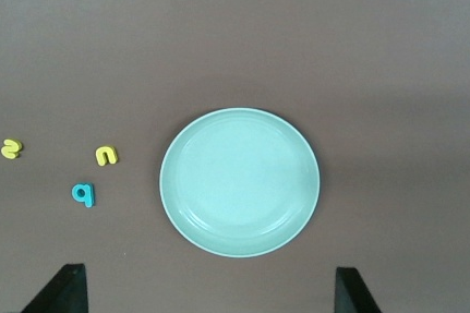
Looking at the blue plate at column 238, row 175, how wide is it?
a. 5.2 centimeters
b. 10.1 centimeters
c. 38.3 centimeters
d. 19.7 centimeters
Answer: d.
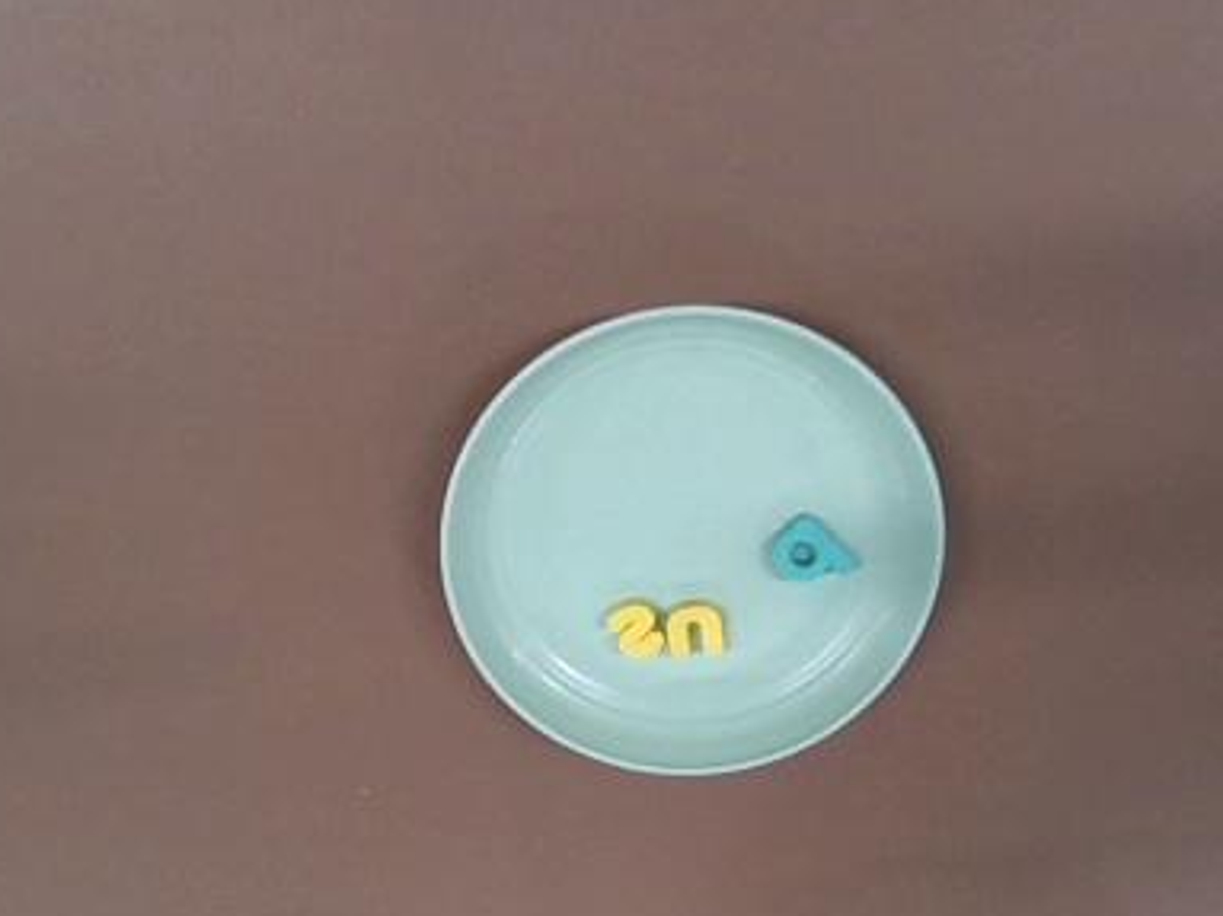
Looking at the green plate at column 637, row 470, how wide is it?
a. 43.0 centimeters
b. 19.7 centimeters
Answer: b.
